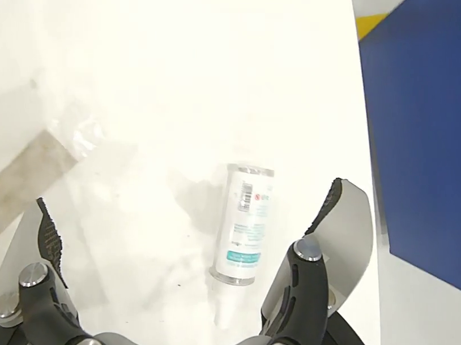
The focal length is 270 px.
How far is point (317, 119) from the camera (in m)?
0.23
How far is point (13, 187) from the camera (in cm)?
27.3
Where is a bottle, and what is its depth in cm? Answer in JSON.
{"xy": [244, 225], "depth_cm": 20.8}
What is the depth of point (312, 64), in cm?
23.2
